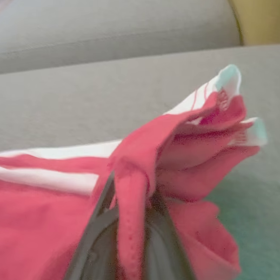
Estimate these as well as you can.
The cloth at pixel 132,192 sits 8 centimeters from the camera.
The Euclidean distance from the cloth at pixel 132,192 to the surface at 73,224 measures 8 centimeters.
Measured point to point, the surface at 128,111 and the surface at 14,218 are 13 centimeters apart.
